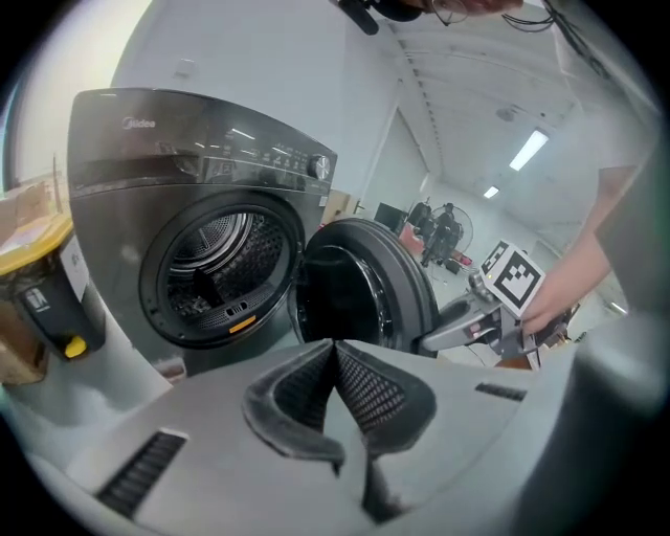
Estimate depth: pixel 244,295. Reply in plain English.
514 mm from the camera.
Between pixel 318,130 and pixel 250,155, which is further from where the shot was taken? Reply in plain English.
Pixel 318,130, I'd say.
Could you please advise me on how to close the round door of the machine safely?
Push the door gently by its outer rim towards the opening until it latches, keeping fingers clear of the seal.
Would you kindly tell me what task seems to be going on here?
Someone seems to be using hand-held grippers to open or close the door of a front-loading laundry machine.
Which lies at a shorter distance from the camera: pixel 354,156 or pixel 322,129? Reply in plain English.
The nearer one is pixel 322,129.
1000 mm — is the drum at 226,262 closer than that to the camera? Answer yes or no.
yes
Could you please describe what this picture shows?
A fisheye view from a gripper shows a dark grey Midea front-loading laundry machine with its round door open, a hand holding another gripper with a black-and-white marker on the right, and a black bin with a yellow lid on the left in a white room.
